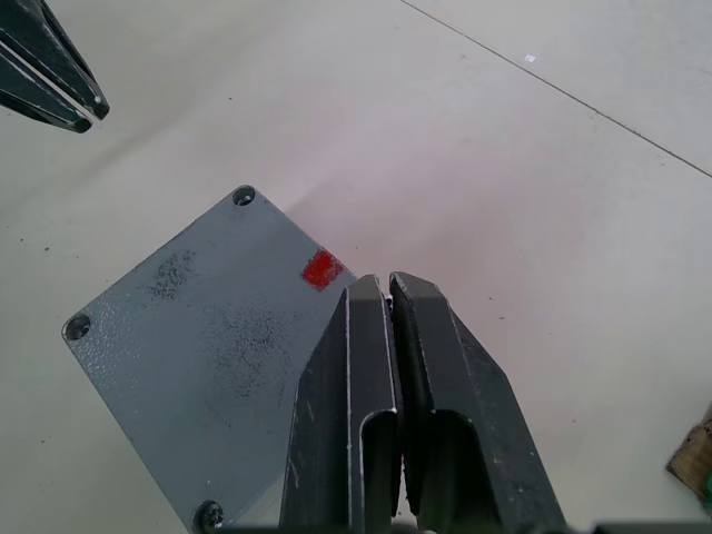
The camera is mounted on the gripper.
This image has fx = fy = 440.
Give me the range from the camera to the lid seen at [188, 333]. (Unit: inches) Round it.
5 inches
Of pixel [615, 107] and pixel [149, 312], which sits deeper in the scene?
Pixel [615, 107]
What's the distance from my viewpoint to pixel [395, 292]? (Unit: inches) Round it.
3 inches
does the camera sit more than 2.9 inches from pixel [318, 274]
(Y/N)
Y
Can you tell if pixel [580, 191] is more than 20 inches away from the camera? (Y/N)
N
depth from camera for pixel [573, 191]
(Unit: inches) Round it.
8 inches
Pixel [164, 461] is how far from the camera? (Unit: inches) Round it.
4 inches
